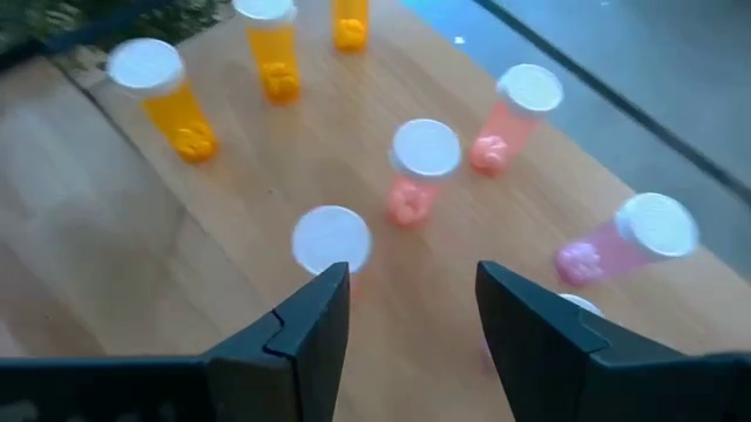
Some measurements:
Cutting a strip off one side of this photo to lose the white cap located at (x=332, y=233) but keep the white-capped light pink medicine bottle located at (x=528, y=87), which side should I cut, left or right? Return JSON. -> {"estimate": "left"}
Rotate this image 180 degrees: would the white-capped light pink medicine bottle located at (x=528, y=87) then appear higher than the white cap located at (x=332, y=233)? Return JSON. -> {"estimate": "no"}
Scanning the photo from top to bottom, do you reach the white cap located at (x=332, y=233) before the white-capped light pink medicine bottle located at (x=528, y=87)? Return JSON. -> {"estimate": "no"}
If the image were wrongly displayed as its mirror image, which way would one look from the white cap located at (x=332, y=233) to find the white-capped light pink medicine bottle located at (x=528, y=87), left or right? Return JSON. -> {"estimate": "left"}
